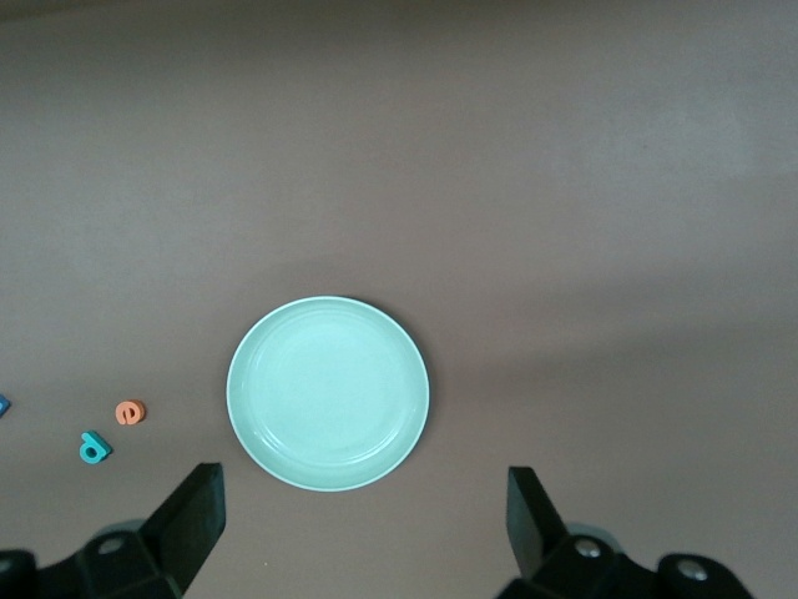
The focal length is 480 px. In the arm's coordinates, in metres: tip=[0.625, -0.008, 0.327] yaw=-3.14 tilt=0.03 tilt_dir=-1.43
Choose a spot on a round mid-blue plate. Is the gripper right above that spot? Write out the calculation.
Round mid-blue plate: pixel (328, 383)
Going straight down, the gripper lands at: (389, 333)
Error right in the image: about -0.063 m
Error up in the image: about -0.053 m
Image right, in the arm's axes = (cos(yaw), sin(yaw)) = (cos(-3.14), sin(-3.14)) = (-1.000, -0.002)
Image up, in the arm's axes = (-sin(yaw), cos(yaw)) = (0.002, -1.000)
Move = error right * image right + error up * image up = -0.063 * (-1.000, -0.002) + (-0.053) * (0.002, -1.000) = (0.063, 0.053) m
Goal = tip + move = (0.625, -0.008) + (0.063, 0.053) = (0.688, 0.045) m
Distance to move = sqrt(0.063^2 + 0.053^2) = 0.082 m
Lined up (within 0.02 m)? 0.082 >= 0.02, so no
